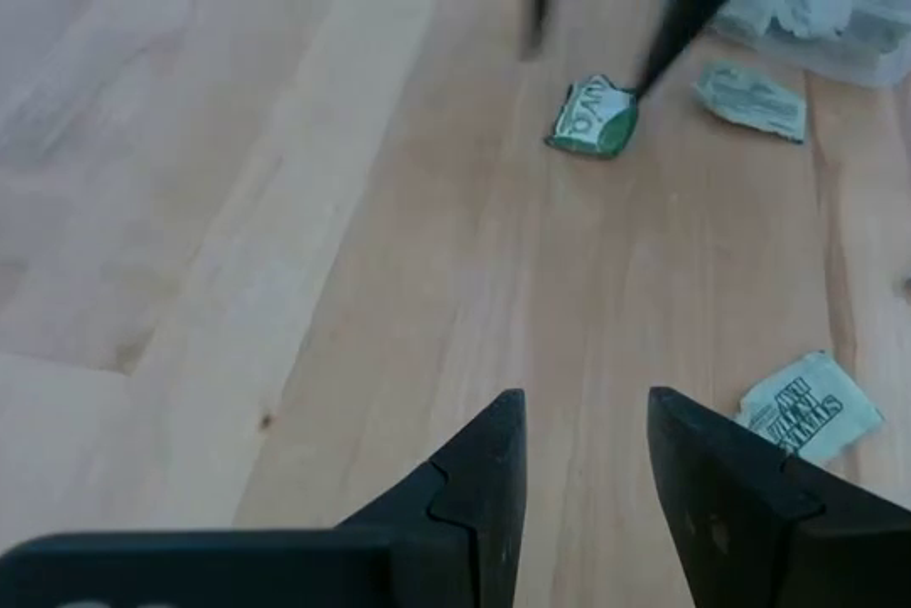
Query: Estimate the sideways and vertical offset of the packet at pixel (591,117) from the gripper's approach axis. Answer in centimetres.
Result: right 1.4 centimetres / up 5.3 centimetres
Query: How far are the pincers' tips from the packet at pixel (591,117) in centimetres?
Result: 15.7 centimetres
